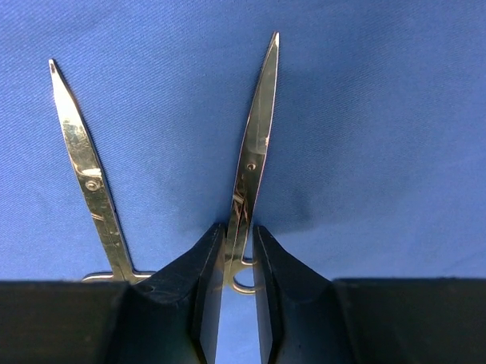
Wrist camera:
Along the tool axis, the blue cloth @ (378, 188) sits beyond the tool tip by 0.6 cm.
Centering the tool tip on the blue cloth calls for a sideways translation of 6.4 cm to the right.
